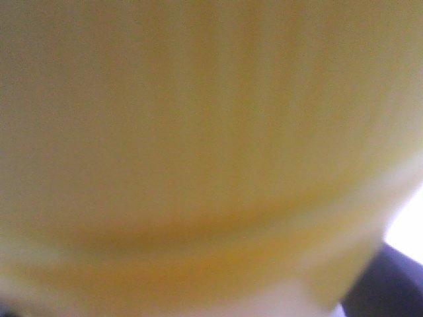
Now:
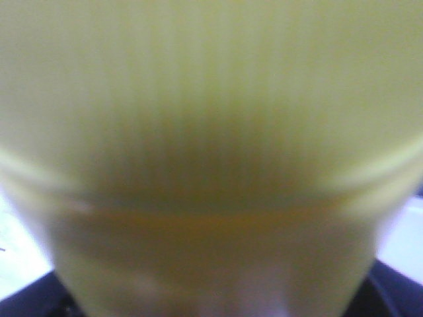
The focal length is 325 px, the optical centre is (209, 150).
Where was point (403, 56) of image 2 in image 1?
out of view
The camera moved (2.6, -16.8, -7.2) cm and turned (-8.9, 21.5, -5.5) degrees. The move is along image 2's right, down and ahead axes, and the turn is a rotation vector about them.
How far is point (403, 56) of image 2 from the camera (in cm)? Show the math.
Match in image 1: out of view, so can't triangulate
Depth ≈ 15.8 cm
